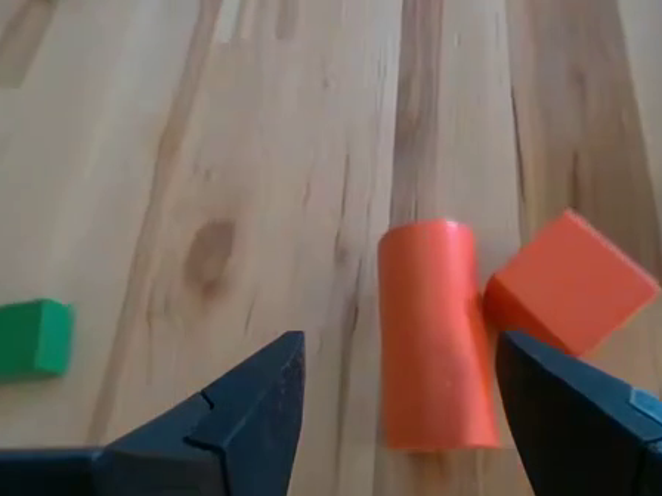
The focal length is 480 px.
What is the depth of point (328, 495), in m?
0.14
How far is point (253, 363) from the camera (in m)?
0.09
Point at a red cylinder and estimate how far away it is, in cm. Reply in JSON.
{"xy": [436, 355], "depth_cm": 12.1}
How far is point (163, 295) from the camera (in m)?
0.17
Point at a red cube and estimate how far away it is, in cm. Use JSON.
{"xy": [569, 281], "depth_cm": 12.2}
